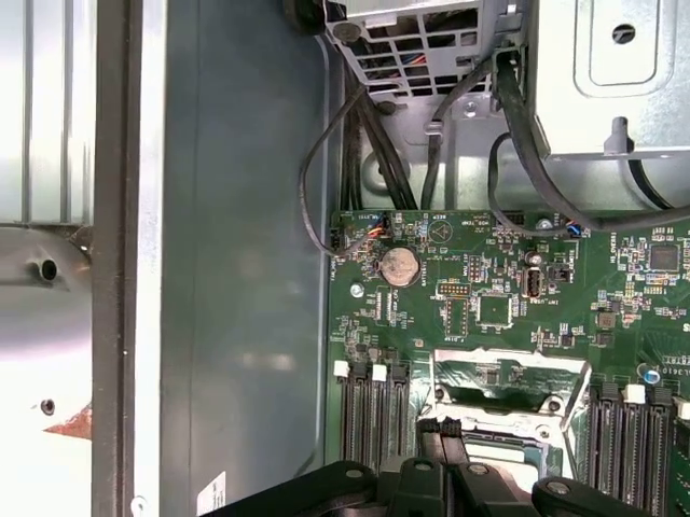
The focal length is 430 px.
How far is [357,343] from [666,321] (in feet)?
0.489

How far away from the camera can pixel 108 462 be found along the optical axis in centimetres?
9.9

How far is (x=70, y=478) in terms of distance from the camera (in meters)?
0.317

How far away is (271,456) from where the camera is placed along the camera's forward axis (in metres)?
0.181

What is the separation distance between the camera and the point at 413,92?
0.223 meters

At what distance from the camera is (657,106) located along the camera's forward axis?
126 mm

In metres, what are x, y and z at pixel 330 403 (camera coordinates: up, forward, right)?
(-0.077, 0.240, -0.007)

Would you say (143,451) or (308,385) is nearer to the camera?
(143,451)

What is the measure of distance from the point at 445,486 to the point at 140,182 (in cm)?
10.3

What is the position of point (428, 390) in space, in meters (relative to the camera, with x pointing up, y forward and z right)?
(-0.066, 0.226, 0.045)

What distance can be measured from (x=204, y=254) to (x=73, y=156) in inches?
10.07

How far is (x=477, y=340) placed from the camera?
0.219m

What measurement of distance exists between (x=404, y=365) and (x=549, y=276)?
0.281ft

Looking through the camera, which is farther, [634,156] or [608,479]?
[608,479]

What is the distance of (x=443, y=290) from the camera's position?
22.3cm

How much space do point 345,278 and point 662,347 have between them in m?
0.156

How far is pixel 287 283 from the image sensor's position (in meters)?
0.193

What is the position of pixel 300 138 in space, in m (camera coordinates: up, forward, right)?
(0.060, 0.200, -0.020)

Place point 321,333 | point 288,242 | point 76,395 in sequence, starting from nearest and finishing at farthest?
1. point 288,242
2. point 321,333
3. point 76,395

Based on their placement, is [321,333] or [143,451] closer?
[143,451]

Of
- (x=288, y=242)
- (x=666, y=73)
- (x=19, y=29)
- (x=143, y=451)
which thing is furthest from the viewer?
(x=19, y=29)

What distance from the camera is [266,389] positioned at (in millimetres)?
176

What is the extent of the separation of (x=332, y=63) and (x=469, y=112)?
0.260 feet
